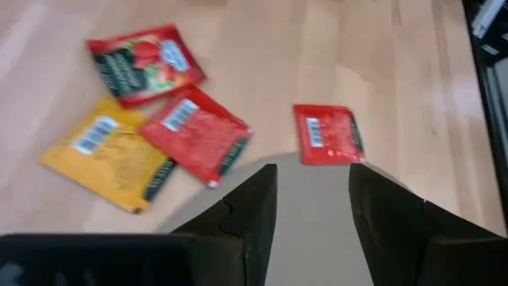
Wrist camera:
Which of the red tea sachet at (x=147, y=67) or the red packet at (x=329, y=138) would a right-to-left scan of the image pass over second? Answer: the red tea sachet
Would the red tea sachet at (x=147, y=67) sit on the right once the photo is rotated through 180 degrees? Answer: yes
If the yellow packet at (x=103, y=156) were pushed sideways toward the image's nearest edge, would it go left or right? Answer: left
Suppose the yellow packet at (x=103, y=156) was accidentally set down in the red packet at (x=329, y=138)'s spot. To return it, should it go left or right in this view? Answer: left
Sweeping a ruler's edge top-to-bottom across the picture, which object does it meet first, the red tea sachet at (x=147, y=67) or the red packet at (x=329, y=138)? Answer: the red tea sachet
